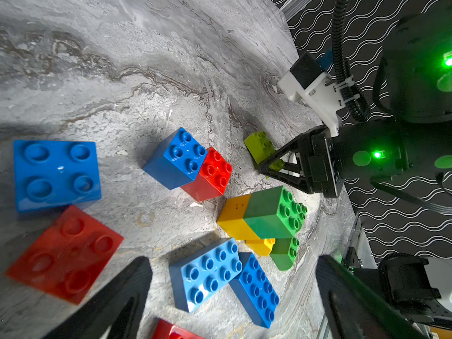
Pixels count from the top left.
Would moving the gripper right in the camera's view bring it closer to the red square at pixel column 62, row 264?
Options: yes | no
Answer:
no
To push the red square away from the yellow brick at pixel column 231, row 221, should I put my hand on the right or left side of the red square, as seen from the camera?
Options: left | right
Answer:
right
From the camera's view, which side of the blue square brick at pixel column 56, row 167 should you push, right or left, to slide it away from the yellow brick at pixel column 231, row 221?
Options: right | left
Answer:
right
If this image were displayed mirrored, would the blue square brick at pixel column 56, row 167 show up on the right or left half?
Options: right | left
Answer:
right
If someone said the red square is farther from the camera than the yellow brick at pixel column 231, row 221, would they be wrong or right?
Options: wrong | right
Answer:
wrong
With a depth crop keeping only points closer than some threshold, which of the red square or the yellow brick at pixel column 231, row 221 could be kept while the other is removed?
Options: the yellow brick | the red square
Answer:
the red square
